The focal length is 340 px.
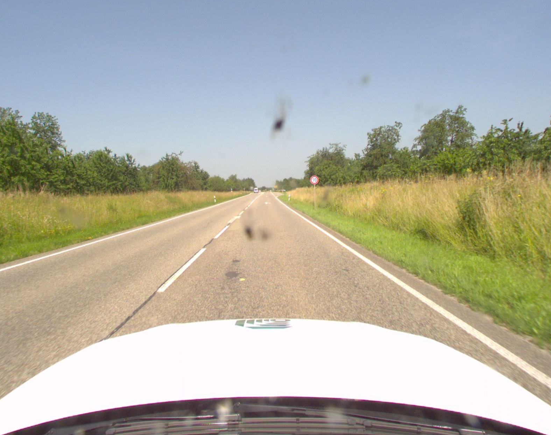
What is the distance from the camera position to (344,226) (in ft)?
42.3

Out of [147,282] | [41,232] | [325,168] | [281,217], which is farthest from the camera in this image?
[325,168]

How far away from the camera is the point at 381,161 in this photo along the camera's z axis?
50276mm

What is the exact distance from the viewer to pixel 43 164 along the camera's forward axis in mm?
31183

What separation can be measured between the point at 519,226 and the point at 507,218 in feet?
1.93

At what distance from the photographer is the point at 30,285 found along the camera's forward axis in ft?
18.8

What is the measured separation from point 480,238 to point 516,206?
38.2 inches

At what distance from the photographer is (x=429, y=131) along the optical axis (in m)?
48.4

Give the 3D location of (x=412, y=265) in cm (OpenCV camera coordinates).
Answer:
(259, 87, 672)

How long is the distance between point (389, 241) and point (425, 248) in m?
1.40

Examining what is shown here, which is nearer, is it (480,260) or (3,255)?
(480,260)

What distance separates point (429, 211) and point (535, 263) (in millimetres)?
3367

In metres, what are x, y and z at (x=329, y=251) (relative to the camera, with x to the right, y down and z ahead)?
(1.32, 0.83, 8.72)

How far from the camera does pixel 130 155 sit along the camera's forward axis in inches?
2669

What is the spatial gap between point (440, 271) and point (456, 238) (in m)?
2.89

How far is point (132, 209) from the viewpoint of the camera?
22.1 metres

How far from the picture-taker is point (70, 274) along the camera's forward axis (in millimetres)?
6625

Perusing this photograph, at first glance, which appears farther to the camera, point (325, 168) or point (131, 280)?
point (325, 168)

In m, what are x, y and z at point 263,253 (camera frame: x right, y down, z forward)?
(-0.33, 0.86, 8.60)

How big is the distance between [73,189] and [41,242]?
29.8 metres

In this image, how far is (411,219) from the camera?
11.5 metres

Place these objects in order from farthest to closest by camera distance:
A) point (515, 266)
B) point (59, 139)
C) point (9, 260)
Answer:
1. point (59, 139)
2. point (9, 260)
3. point (515, 266)

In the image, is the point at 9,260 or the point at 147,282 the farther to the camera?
the point at 9,260
